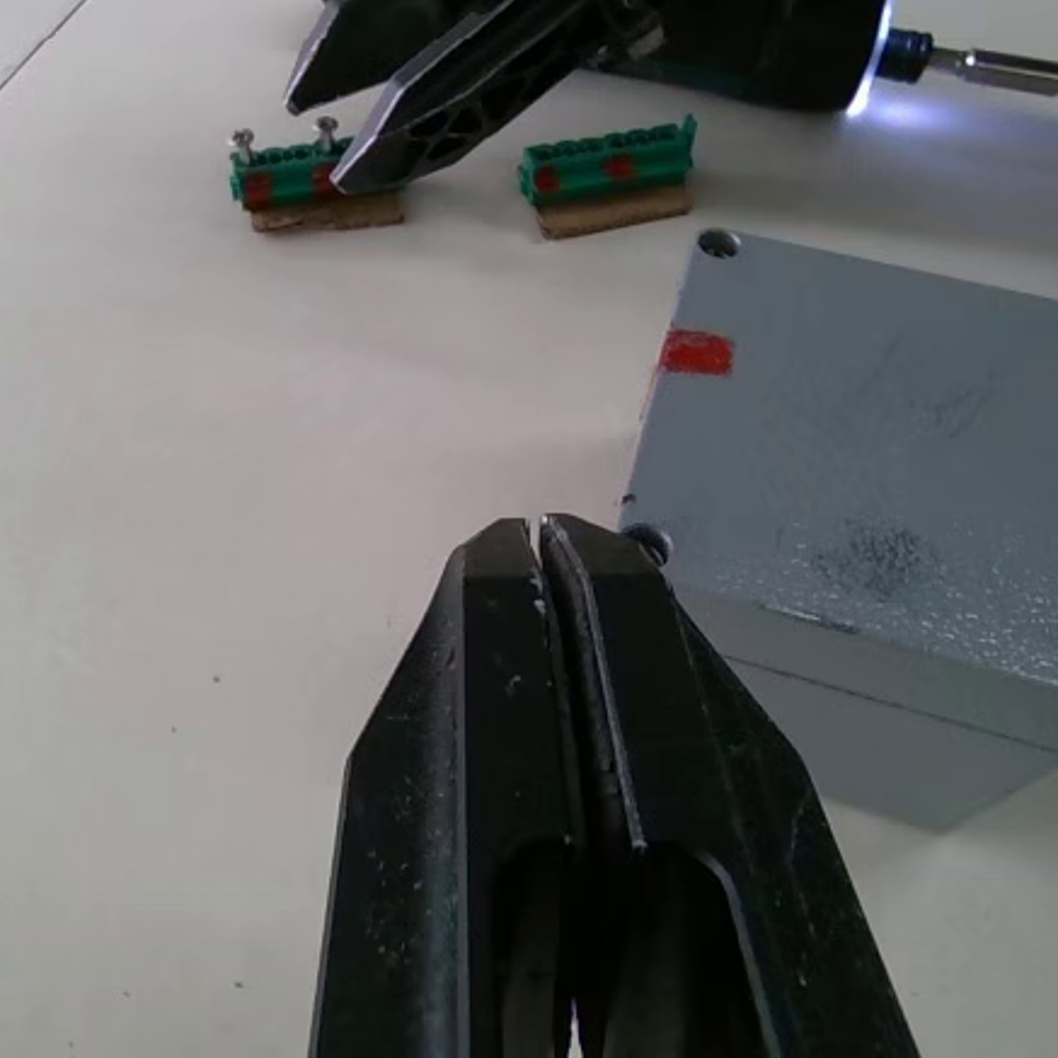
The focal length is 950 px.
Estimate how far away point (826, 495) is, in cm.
13.9
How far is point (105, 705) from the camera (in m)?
0.183
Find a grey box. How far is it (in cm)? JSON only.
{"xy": [882, 466], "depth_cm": 14.1}
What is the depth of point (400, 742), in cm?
6.6
